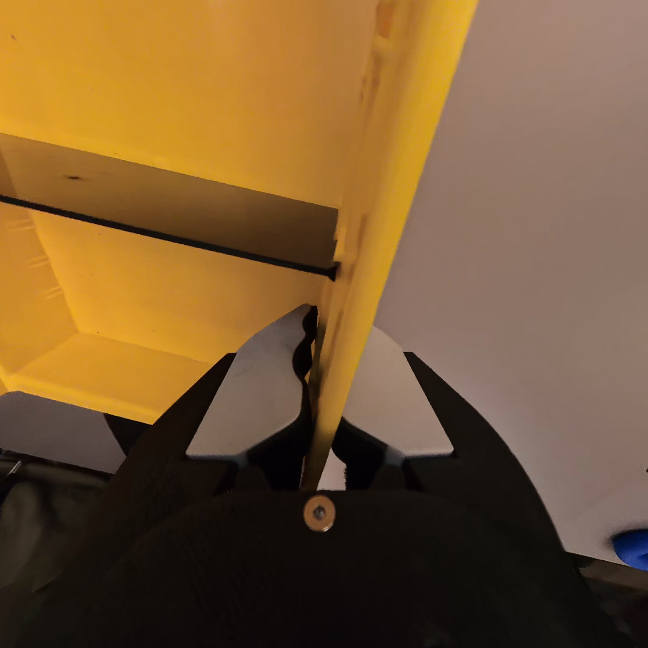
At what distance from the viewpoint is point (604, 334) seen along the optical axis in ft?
0.493

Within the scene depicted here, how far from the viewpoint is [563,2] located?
3.56 inches

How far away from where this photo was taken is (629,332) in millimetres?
148

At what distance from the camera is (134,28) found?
0.106 m

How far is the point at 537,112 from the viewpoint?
0.348 feet

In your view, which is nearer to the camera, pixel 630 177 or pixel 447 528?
pixel 447 528

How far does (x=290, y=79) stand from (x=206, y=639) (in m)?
0.156

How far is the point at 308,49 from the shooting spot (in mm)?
101

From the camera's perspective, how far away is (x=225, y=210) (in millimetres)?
106

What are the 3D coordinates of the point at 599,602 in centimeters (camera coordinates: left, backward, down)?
(-175.6, -173.0, 177.3)

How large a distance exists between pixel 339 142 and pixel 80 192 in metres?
0.100

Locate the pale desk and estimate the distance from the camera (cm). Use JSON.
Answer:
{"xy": [525, 245], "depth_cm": 13.3}

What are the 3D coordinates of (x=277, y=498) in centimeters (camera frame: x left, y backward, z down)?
(0.9, -5.2, 3.4)

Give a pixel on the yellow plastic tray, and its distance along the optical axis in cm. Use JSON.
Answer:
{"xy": [392, 175], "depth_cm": 4.6}

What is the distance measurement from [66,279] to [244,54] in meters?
0.172

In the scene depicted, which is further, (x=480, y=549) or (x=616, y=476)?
(x=616, y=476)

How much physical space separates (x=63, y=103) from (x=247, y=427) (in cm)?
17.0

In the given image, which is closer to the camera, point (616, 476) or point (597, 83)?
point (597, 83)

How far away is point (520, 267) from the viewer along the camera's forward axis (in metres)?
0.139
